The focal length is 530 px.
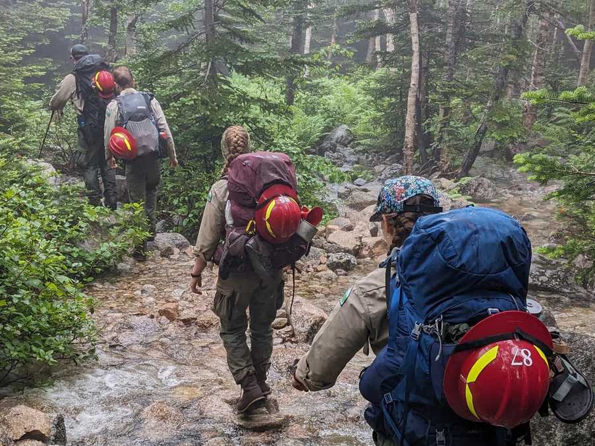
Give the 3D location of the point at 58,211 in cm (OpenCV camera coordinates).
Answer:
(-349, -16, 771)

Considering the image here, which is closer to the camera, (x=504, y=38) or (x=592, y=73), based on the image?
(x=504, y=38)

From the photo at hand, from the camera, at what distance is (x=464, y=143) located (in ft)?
58.0

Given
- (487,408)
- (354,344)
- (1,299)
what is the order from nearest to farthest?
(487,408) < (354,344) < (1,299)

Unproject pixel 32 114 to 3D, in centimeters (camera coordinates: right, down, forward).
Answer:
(-604, -246, 1200)

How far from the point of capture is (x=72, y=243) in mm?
7755

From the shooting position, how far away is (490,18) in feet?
65.0

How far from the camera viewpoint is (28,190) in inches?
258

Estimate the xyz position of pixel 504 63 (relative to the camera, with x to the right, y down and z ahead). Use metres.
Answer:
(5.55, -4.29, 14.57)

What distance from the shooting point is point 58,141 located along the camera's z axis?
1190 cm

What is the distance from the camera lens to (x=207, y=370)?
5.91 metres

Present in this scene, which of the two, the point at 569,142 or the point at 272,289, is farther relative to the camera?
the point at 569,142

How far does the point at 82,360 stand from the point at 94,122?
5147 mm

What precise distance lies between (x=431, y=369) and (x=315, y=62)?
10045 mm

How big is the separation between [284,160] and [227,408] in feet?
7.63

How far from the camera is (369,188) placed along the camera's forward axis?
57.3 feet

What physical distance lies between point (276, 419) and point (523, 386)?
3.12 meters

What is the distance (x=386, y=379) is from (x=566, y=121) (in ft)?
66.1

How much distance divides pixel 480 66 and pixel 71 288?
18510 millimetres

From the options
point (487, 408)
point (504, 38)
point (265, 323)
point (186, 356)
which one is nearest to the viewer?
point (487, 408)

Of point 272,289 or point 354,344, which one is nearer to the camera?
point 354,344

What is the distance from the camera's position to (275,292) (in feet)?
16.0

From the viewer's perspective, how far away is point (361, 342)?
2.71 m
